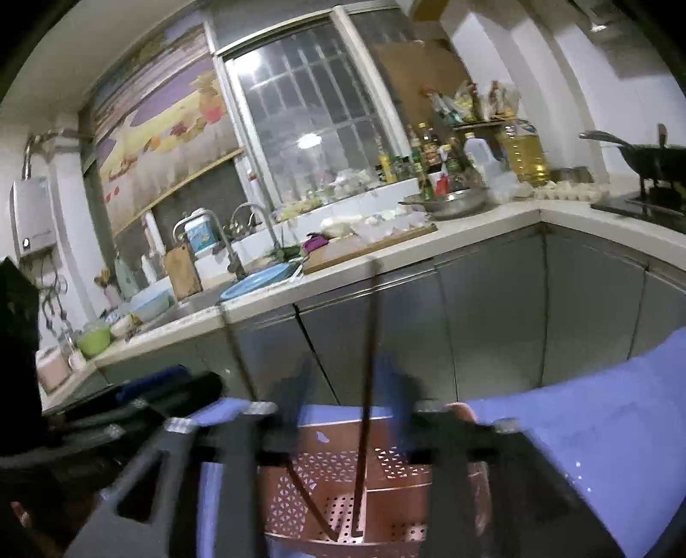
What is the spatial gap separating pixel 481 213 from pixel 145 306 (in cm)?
150.7

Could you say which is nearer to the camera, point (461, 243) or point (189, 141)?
point (461, 243)

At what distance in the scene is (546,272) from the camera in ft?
2.106

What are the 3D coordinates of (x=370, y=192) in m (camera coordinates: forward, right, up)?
(1.072, 0.108, 0.436)

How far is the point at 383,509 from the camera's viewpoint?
0.146 m

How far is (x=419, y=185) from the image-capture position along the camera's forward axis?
103.8 cm

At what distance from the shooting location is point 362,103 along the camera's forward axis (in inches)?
44.94

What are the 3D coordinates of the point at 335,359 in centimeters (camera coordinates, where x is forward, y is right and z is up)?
(72.9, -2.7, -18.7)

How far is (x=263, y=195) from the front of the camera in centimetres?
116.5

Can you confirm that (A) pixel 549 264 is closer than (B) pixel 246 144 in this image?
Yes

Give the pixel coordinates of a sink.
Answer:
(257,279)

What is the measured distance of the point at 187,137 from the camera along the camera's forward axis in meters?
1.023

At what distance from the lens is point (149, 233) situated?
3.938ft

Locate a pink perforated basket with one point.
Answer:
[399, 466]

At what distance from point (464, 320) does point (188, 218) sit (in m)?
1.075

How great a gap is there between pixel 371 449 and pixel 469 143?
1.062 metres

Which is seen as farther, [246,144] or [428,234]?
[246,144]

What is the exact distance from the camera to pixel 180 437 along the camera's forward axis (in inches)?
2.41

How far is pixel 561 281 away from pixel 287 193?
4.098 ft
